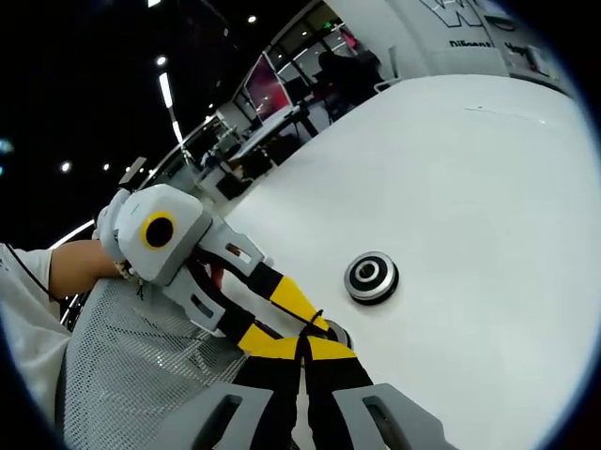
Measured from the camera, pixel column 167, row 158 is 384 cm away.
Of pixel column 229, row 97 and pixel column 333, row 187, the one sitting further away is pixel column 229, row 97.
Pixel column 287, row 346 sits 9 cm from the camera.
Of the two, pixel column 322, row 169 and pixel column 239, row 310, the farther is pixel column 322, row 169.
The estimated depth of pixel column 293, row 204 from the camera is 34 cm.
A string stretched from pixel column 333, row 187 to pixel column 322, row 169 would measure 9 cm.
